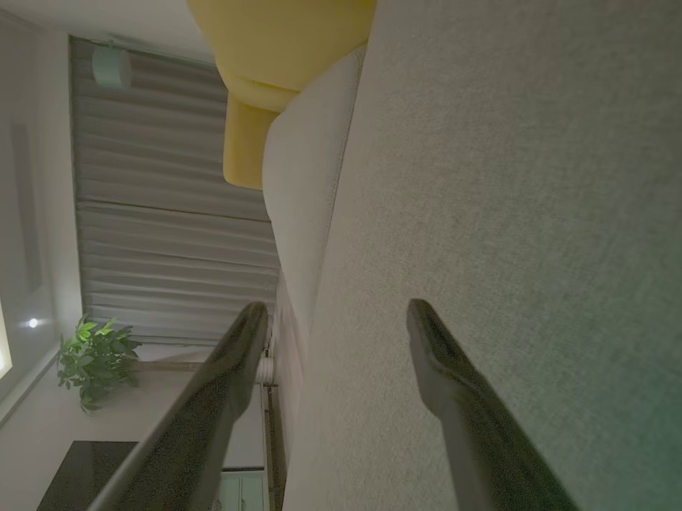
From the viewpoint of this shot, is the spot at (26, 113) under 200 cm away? No
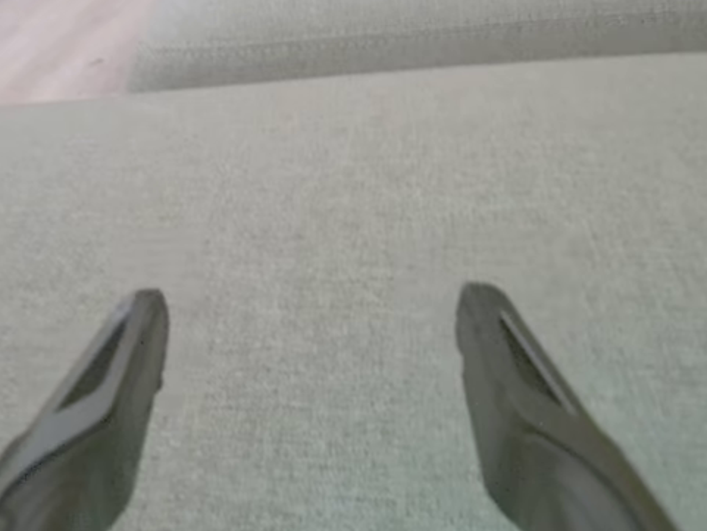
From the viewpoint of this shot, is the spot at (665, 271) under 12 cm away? No
